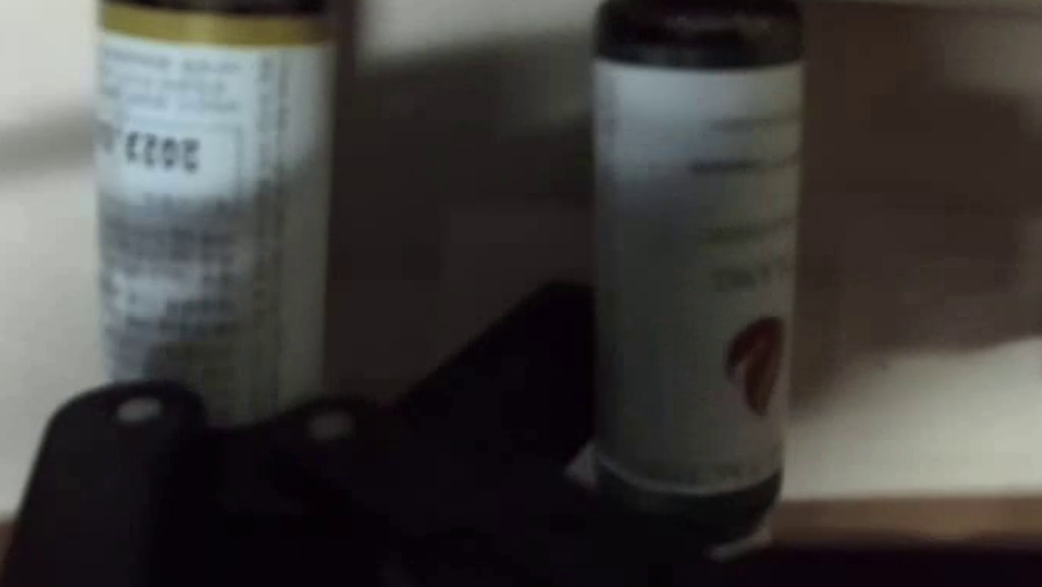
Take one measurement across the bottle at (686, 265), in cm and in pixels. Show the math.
True size ≈ 2.4 cm
Edges: (596, 262), (795, 270)
Size in the image = √((795 - 596)² + (270 - 262)²) = 199 px
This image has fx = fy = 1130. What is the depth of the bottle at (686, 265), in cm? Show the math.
Distance = focal length · true size / size in the image = 1130 · 2.4 / 199 = 13.6 cm
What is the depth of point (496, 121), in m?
0.15
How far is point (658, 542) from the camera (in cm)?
8.9
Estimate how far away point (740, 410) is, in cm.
13.7
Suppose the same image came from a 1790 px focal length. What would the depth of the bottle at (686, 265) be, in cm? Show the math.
Distance = focal length · true size / size in the image = 1790 · 2.4 / 199 = 21.6 cm
